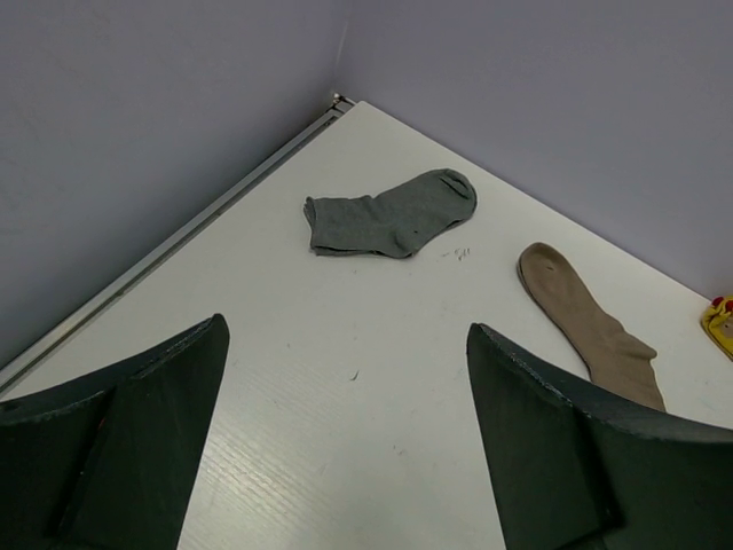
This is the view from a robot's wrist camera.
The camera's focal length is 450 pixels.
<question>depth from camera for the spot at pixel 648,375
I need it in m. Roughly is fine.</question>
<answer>0.50 meters</answer>
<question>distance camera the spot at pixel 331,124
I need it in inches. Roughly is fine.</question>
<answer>26 inches</answer>
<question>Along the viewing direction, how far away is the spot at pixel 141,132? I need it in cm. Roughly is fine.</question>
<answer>39 centimeters</answer>
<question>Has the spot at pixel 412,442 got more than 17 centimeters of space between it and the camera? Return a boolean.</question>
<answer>true</answer>
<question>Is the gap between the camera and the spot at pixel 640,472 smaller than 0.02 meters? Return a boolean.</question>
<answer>false</answer>
